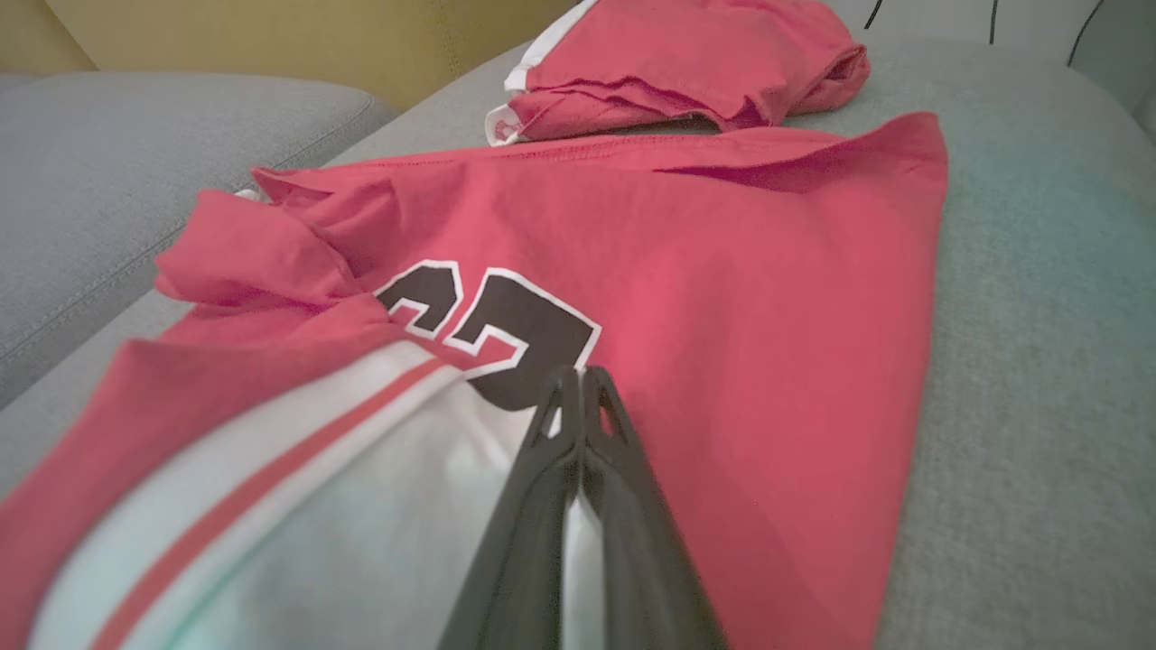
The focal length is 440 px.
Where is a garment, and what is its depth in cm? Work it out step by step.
Pixel: (741, 61)
Opposite edges: (509, 74), (865, 53)
Span in pixels = √((865 − 509)² + (74 − 53)²) = 357 px
Physical span ≈ 18.6 cm
Depth = focal length × physical span ÷ span in pixels = 440 × 18.6 ÷ 357 = 22.9 cm
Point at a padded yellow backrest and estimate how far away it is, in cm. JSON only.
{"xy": [391, 48], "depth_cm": 50.7}
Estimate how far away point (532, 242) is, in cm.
15.0
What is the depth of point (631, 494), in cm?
7.0
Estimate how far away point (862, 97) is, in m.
0.236
